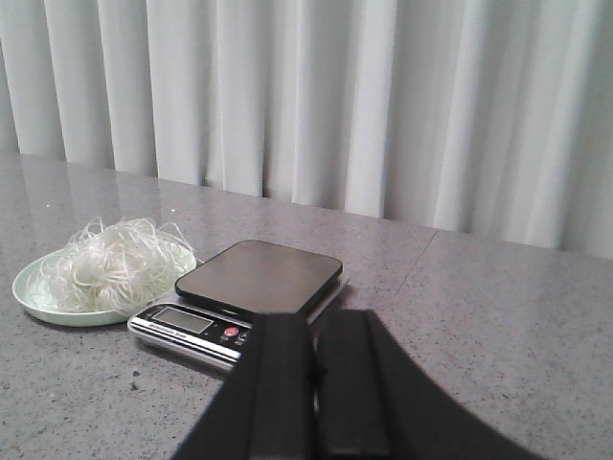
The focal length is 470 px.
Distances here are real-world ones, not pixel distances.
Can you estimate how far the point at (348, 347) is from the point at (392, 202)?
27.5 in

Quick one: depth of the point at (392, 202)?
31.1 in

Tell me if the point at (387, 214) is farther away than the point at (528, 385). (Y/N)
Y

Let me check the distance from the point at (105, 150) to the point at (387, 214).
26.2 in

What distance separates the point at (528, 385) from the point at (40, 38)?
43.7 in

